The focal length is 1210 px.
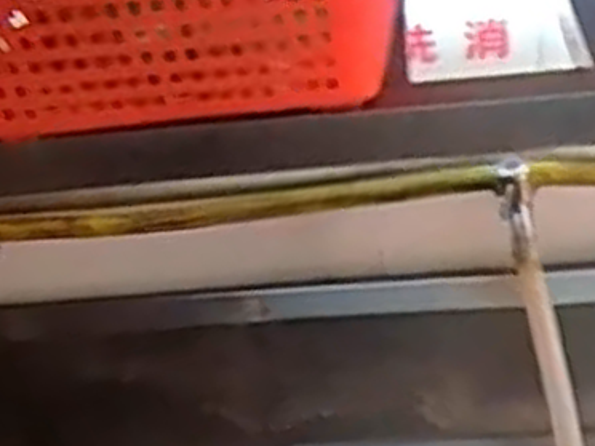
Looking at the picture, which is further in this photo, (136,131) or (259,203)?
(259,203)

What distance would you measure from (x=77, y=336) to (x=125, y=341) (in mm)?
44

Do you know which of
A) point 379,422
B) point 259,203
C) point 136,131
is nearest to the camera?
point 136,131

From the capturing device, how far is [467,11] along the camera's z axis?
97.6 cm

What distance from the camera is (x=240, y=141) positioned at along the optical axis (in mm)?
613

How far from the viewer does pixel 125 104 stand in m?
0.589

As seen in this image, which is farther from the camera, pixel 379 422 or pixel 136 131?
pixel 379 422

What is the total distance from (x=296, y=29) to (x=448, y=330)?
1.928 ft

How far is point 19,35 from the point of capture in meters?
0.562

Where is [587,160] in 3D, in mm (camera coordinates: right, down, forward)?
(239, -51, 977)

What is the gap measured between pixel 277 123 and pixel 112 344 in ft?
1.884

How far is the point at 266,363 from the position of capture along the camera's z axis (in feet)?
3.696

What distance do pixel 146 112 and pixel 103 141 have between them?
3.1 cm

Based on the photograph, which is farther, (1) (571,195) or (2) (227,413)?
(2) (227,413)

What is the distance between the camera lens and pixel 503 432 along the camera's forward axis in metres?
1.131

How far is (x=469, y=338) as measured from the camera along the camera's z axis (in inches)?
43.29

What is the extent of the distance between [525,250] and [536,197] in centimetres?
6.1

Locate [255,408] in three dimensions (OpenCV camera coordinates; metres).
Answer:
(-0.039, 0.173, 1.145)

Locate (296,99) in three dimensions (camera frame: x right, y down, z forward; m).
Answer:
(0.000, -0.060, 0.593)

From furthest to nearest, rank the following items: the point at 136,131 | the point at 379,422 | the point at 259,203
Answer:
the point at 379,422
the point at 259,203
the point at 136,131

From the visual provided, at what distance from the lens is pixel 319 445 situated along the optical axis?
3.781ft

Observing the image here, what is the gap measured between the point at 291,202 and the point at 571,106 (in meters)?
0.422

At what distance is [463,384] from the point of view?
111.8 centimetres
